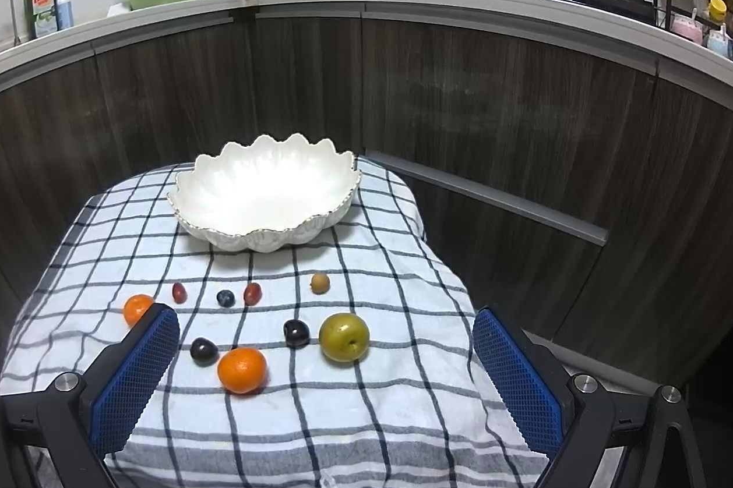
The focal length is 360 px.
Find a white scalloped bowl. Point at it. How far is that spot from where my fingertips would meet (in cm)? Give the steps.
Where the fingertips would meet: pixel (329, 297), depth: about 12.9 cm
White scalloped bowl: pixel (264, 195), depth: about 58.7 cm
Ahead = object depth - fingertip depth = 58.7 - 12.9 = 45.8 cm
Right of the fingertips: about -10.3 cm
Down from the fingertips: about -4.1 cm
Distance = sqrt(ahead^2 + right^2 + down^2) = sqrt(45.8^2 + (-10.3)^2 + (-4.1)^2) = 47.1 cm
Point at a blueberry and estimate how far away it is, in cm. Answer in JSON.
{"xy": [296, 335], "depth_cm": 33.4}
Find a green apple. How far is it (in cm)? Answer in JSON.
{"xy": [345, 335], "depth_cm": 30.8}
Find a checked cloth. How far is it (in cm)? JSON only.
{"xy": [403, 442], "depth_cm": 23.6}
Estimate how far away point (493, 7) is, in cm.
48.8
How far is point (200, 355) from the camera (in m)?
0.312
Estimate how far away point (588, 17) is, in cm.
38.8
